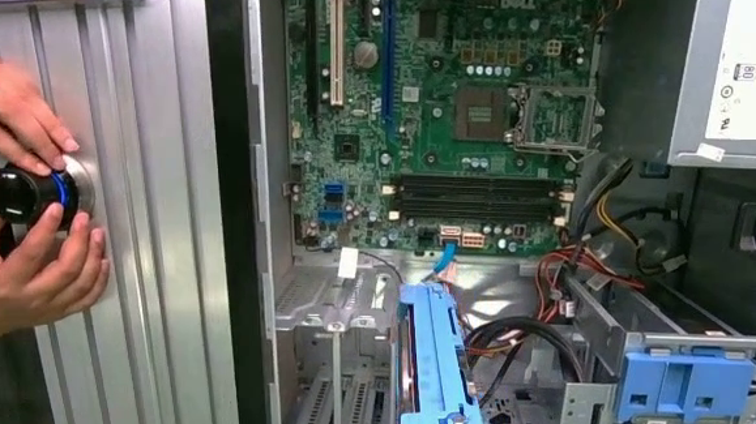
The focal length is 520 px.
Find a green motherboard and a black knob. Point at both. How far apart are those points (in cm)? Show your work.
Green motherboard: pixel (445, 112), depth ≈ 42.7 cm
Black knob: pixel (21, 195), depth ≈ 42.8 cm
Gap across the image ≈ 36.2 cm
Depth gap = 42.8 - 42.7 = 0.1 cm
Total distance = √(gap across the image² + depth gap²) = √(36.2² + 0.1²) = 36.2 cm
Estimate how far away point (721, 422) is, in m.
0.347
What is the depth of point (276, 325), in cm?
34.3
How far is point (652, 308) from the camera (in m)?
0.394
